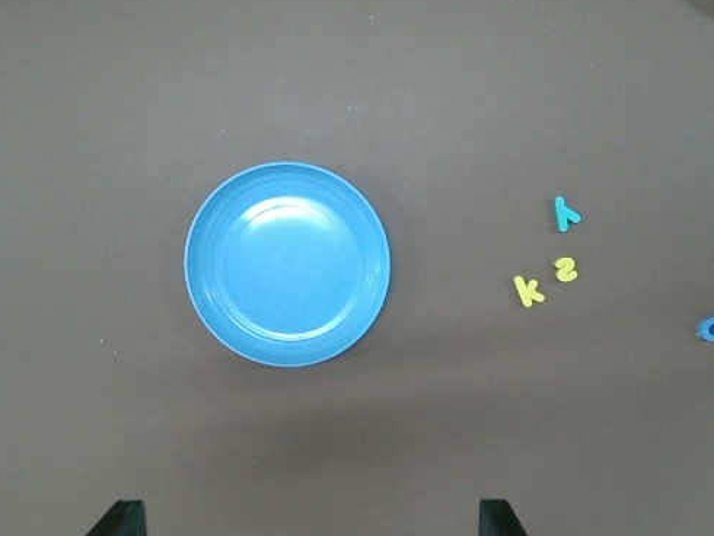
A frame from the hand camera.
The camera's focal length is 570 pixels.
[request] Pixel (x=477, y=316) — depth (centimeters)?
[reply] 57.5 cm
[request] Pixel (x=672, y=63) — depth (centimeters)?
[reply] 55.8 cm
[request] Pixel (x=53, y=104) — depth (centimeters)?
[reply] 55.0 cm
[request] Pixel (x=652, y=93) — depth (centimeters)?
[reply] 56.0 cm
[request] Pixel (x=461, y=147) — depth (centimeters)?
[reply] 56.1 cm
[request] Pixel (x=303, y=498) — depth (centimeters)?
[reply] 58.7 cm
